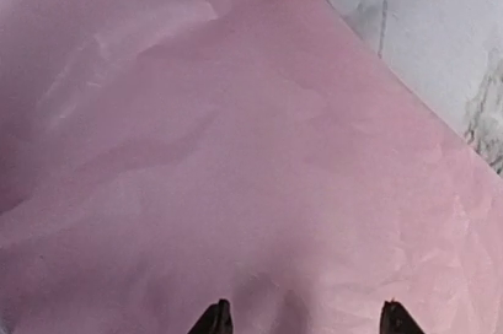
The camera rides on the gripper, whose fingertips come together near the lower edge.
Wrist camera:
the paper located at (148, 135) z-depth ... 17.8 cm
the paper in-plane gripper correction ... left 7.0 cm / up 0.1 cm
